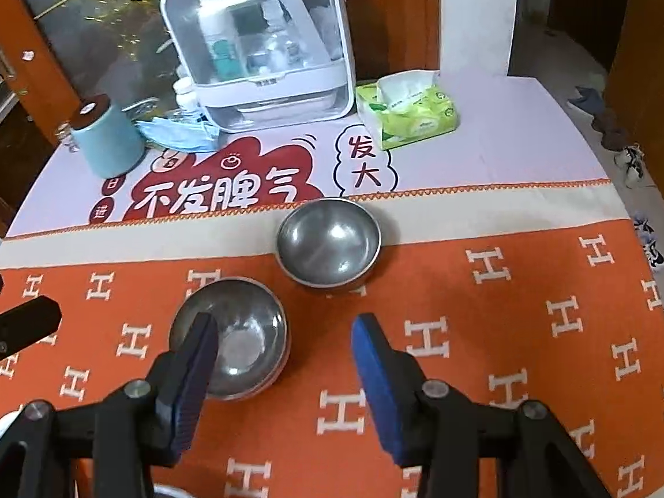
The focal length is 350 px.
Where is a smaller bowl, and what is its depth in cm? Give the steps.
Position in the image: (329, 241)
Edges: (274, 244), (382, 244)
Apparent size = 382 - 274 = 108 px
Real size ≈ 11.3 cm
Depth = focal length × real size / apparent size = 350 × 11.3 / 108 = 36.6 cm
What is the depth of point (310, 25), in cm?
42.8
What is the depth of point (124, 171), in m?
0.60
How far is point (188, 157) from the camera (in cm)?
59.0
